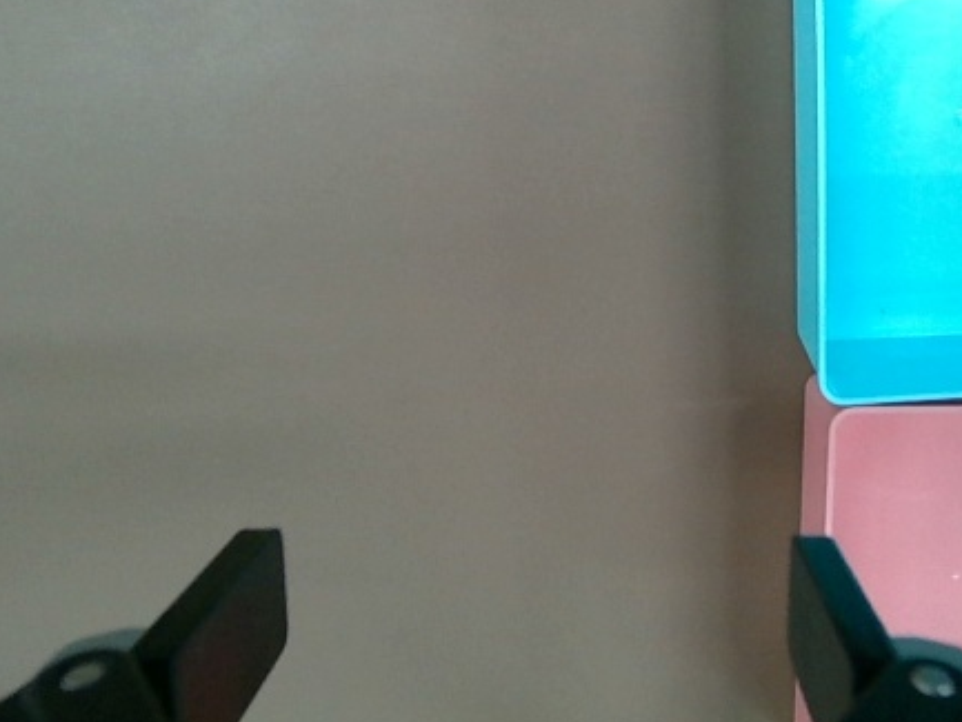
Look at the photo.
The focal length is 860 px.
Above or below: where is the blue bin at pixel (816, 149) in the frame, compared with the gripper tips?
above
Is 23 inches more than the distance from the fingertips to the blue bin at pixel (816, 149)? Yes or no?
yes
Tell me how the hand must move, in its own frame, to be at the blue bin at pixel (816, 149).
5.3 inches to the right, 2.9 inches up and 12.9 inches forward
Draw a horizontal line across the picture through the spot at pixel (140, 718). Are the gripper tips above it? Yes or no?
yes
